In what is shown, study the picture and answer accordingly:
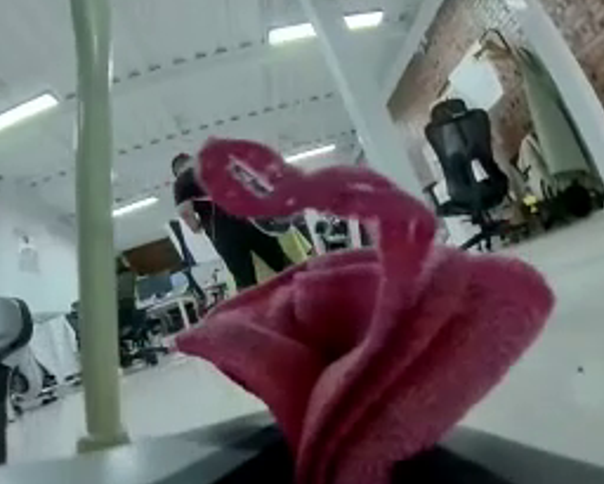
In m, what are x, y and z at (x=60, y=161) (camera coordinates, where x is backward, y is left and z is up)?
(-4.458, 3.406, 1.105)

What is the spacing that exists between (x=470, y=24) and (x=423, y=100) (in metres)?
1.290

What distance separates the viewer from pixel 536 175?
202.5cm

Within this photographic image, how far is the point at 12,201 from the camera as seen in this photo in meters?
4.400

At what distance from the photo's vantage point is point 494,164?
2.316 metres

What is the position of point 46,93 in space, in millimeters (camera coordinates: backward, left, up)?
(-2726, 2331, 1322)

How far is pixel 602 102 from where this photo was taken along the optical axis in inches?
72.14

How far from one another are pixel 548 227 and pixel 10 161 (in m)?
6.019

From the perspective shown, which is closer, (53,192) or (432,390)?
(432,390)

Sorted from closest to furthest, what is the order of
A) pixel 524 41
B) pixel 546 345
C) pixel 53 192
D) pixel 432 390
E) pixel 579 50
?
pixel 432 390 → pixel 546 345 → pixel 579 50 → pixel 524 41 → pixel 53 192

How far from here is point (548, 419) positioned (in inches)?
8.66

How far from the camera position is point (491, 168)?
2.282 meters

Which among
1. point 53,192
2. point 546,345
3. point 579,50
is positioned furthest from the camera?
point 53,192

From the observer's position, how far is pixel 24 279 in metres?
4.191

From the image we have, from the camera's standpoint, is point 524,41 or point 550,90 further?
point 524,41

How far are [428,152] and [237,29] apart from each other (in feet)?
8.420

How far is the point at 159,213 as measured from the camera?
6.450m

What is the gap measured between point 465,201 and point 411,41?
262.8 cm

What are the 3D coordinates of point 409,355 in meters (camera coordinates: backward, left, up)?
(-0.082, -0.026, -0.028)

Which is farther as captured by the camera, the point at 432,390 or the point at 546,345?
the point at 546,345

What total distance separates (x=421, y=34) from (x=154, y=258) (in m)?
5.981

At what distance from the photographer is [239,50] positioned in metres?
3.666

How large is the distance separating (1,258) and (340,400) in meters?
5.420
